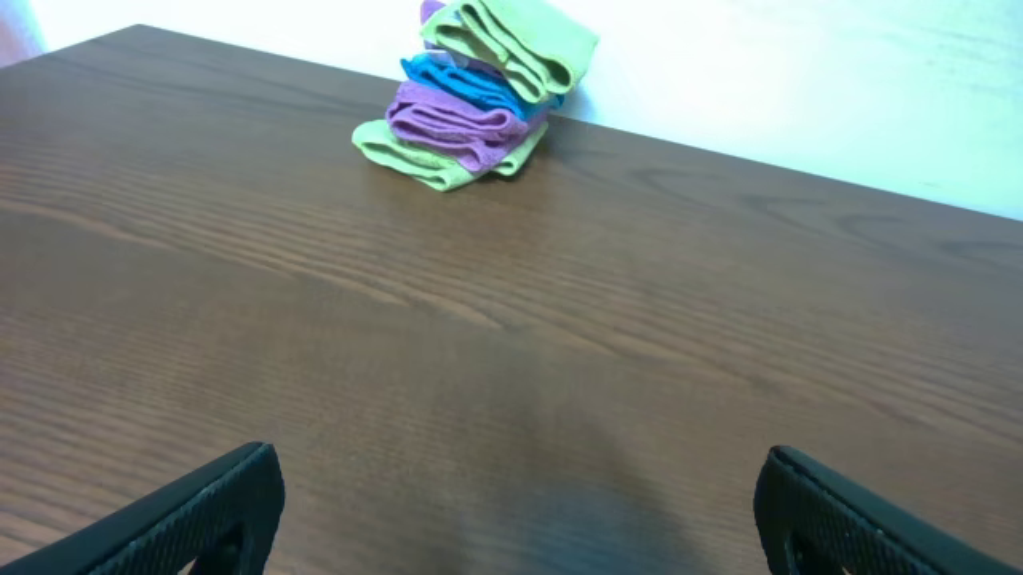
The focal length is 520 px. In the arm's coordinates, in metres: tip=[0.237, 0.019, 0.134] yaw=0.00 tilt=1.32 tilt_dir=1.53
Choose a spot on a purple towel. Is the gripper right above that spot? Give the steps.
Purple towel: at (438, 122)
Where the gripper would land: below the image
Error right in the image ≈ -0.049 m
Error up in the image ≈ 0.368 m
Image right, in the arm's axes = (cos(yaw), sin(yaw)) = (cos(0.00), sin(0.00)) = (1.000, 0.000)
Image up, in the arm's axes = (-sin(yaw), cos(yaw)) = (0.000, 1.000)
Move = error right * image right + error up * image up = -0.049 * (1.000, 0.000) + 0.368 * (0.000, 1.000) = (-0.049, 0.368) m
New position = tip + move = (0.237, 0.019) + (-0.049, 0.368) = (0.188, 0.387) m
Length of the move = sqrt((-0.049)^2 + 0.368^2) = 0.371 m
Lined up (within 0.02 m)? 0.371 >= 0.02, so no
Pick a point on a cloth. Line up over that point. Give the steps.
Cloth: at (517, 34)
Where the gripper would land: below the image
Error right in the image ≈ 0.005 m
Error up in the image ≈ 0.386 m
Image right, in the arm's axes = (cos(yaw), sin(yaw)) = (cos(0.00), sin(0.00)) = (1.000, 0.000)
Image up, in the arm's axes = (-sin(yaw), cos(yaw)) = (0.000, 1.000)
Move = error right * image right + error up * image up = 0.005 * (1.000, 0.000) + 0.386 * (0.000, 1.000) = (0.005, 0.386) m
New position = tip + move = (0.237, 0.019) + (0.005, 0.386) = (0.242, 0.405) m
Length of the move = sqrt(0.005^2 + 0.386^2) = 0.386 m
Lined up before moving (within 0.02 m)? 0.386 >= 0.02, so no
